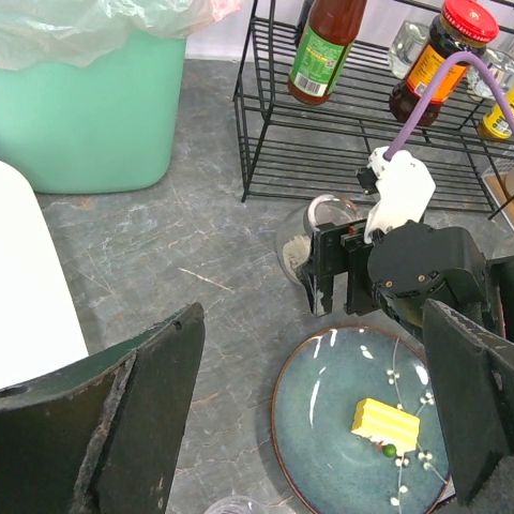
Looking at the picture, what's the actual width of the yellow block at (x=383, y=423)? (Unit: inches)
1.5 inches
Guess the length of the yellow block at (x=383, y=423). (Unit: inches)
2.8 inches
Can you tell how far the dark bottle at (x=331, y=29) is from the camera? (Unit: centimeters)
40.7 centimeters
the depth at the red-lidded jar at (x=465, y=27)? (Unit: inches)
16.5 inches
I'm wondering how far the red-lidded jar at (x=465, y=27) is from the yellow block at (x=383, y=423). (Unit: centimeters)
41.3 centimeters
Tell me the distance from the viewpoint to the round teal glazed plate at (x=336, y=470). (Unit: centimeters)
42.4 centimeters
